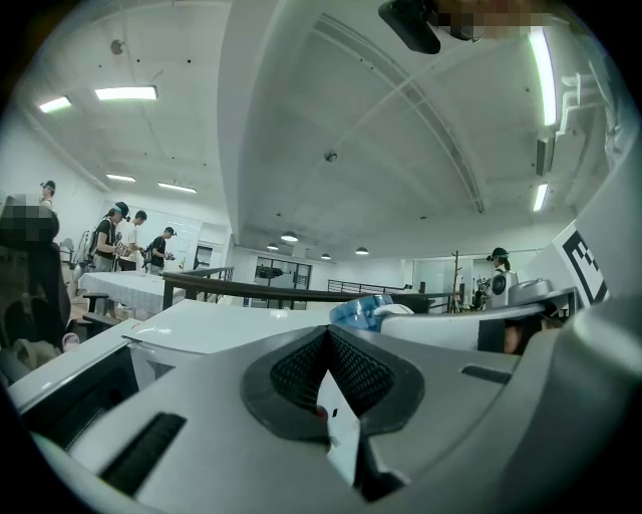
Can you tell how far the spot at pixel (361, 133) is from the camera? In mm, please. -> 2145
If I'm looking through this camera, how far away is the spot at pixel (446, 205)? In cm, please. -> 363.3
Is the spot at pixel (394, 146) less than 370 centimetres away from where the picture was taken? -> yes
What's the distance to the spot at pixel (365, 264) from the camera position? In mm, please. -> 6777
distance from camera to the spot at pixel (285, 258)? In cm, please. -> 685.9
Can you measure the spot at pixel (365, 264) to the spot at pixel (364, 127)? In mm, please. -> 5548
